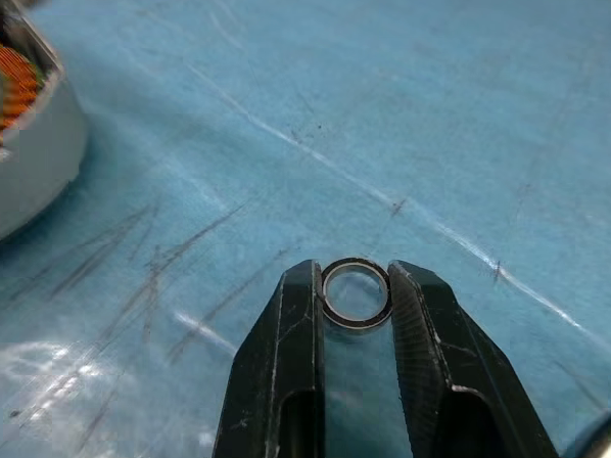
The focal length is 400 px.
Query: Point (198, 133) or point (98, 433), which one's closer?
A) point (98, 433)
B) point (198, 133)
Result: A
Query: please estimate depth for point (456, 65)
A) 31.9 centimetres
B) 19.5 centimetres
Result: B
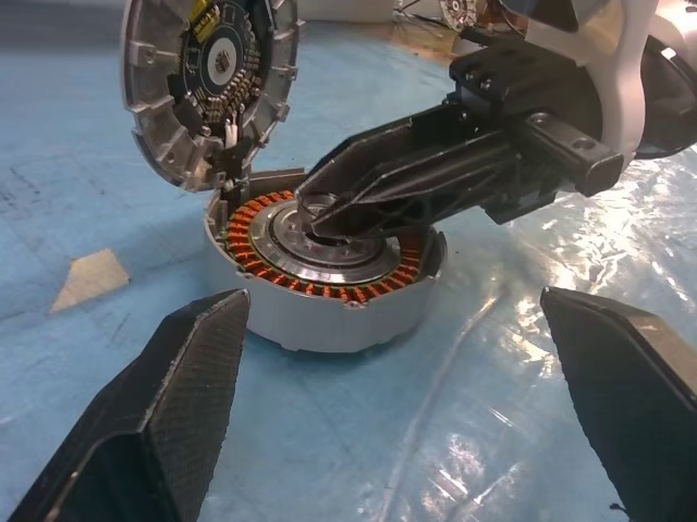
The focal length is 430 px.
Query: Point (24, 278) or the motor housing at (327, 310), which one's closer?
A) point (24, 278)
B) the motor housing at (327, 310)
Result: B
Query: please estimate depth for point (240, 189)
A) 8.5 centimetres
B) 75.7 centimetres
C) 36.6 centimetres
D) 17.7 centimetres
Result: D
